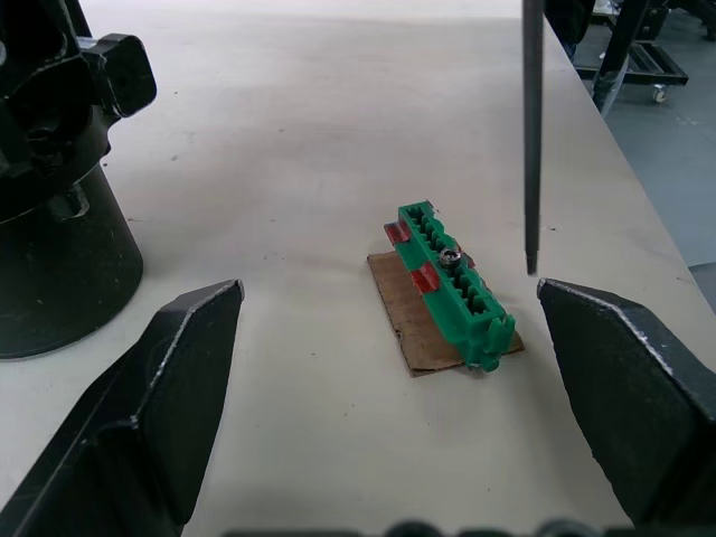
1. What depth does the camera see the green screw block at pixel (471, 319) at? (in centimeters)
I'd say 9.0 cm.
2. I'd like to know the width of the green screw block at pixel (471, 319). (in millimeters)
Maybe 13 mm.
